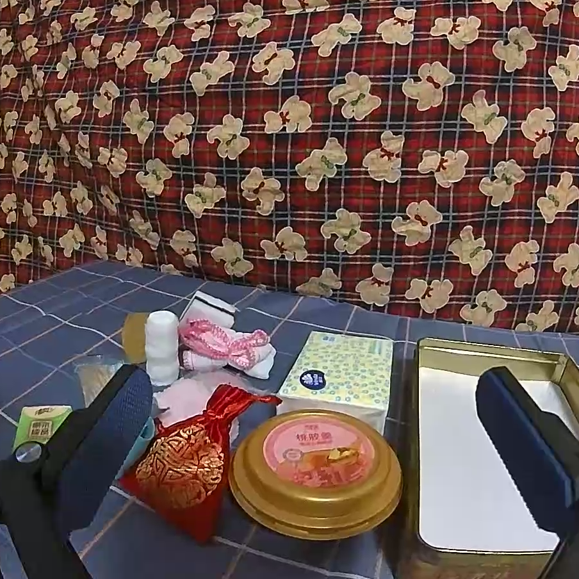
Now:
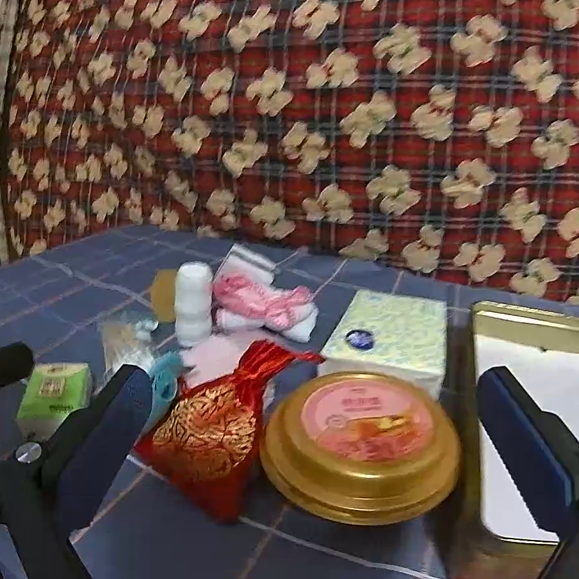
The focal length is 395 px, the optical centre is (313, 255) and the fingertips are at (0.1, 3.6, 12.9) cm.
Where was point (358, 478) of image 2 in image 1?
[313, 501]
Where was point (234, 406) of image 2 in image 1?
[205, 443]
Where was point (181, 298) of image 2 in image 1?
[151, 343]
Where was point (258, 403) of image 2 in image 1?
[225, 440]
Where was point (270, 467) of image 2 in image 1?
[238, 494]
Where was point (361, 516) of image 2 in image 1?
[318, 533]
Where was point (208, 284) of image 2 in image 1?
[175, 328]
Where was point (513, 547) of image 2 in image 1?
[448, 556]
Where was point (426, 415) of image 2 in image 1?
[370, 447]
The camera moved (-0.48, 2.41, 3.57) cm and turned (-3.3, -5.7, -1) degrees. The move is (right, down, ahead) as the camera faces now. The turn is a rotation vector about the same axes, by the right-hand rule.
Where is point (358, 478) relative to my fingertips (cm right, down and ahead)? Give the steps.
Same point in image 1: (313, 501)
Lens distortion: too large to triangulate
Depth ≈ 16.8 cm
Right of the camera ≈ 2.2 cm
Down from the camera ≈ 10.8 cm
Offset = (right, down, depth) - fingertips = (2.2, 10.8, 16.8) - (0.1, 3.6, 12.9) = (2.1, 7.2, 3.9) cm
Between the fingers? no
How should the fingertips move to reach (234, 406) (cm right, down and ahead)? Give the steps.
Same point in image 1: (205, 443)
Lens distortion: too large to triangulate
Depth ≈ 21.6 cm
Right of the camera ≈ -4.6 cm
Down from the camera ≈ 8.8 cm
Offset = (right, down, depth) - fingertips = (-4.6, 8.8, 21.6) - (0.1, 3.6, 12.9) = (-4.7, 5.2, 8.7) cm
Between the fingers? no
